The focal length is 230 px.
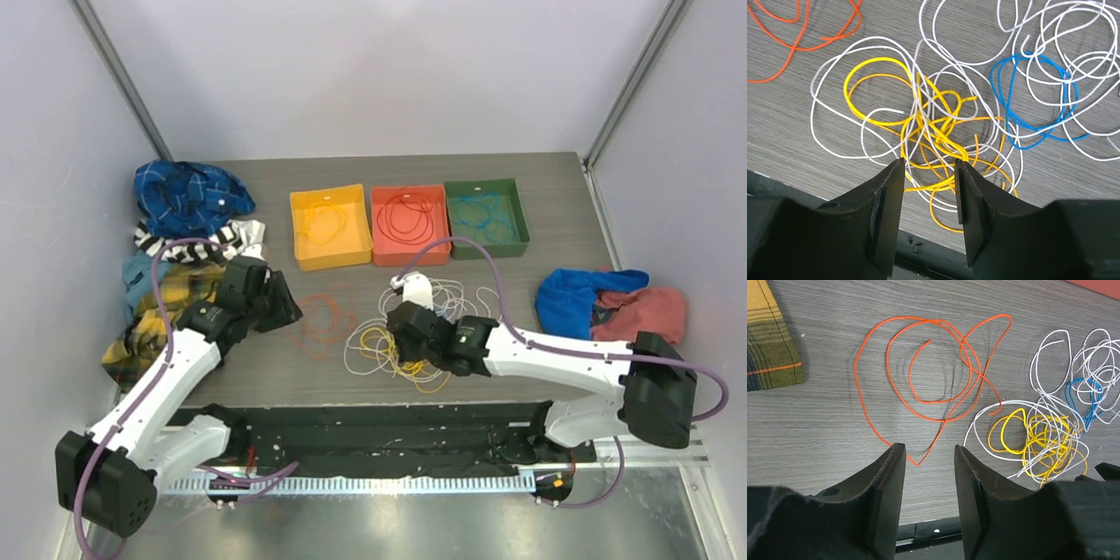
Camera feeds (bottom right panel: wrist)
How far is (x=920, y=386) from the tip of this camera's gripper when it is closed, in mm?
122

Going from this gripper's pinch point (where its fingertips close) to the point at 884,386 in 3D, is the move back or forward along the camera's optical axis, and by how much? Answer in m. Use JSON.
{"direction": "forward", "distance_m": 0.092}

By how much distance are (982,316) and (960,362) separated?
0.058m

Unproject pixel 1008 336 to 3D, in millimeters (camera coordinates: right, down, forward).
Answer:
(93, -106, 283)

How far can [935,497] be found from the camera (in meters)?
0.302

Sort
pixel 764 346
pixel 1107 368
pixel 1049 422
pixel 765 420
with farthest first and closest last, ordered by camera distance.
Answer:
pixel 1107 368 → pixel 1049 422 → pixel 765 420 → pixel 764 346

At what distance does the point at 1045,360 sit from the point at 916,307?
0.192m

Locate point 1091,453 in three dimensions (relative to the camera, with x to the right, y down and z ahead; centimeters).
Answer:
(28.4, 5.7, 40.7)

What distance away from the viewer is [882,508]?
0.261 feet

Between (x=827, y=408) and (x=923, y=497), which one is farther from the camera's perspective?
(x=923, y=497)

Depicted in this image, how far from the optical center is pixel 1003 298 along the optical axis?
268 mm

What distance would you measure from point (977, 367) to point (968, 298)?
7.7 centimetres

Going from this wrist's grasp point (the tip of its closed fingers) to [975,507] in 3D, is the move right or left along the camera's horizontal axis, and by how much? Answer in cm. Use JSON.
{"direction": "right", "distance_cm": 1.7}

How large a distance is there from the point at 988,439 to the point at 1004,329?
0.139 metres

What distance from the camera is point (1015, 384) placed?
0.305 metres

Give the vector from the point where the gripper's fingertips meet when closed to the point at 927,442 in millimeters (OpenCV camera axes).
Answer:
(-5, 8, 128)

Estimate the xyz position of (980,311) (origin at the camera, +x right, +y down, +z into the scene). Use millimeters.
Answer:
(53, -126, 261)

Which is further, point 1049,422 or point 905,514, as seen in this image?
point 1049,422

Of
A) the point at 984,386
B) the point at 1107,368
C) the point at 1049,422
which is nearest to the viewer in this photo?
the point at 984,386

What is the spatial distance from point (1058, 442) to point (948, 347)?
234 mm

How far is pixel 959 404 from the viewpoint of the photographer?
0.280 meters

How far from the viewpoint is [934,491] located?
0.299 meters

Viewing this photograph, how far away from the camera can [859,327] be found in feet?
0.717

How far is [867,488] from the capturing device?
0.075 m

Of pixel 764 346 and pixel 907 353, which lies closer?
pixel 764 346

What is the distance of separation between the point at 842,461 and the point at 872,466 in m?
0.163

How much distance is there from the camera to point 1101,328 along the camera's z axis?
0.340 m
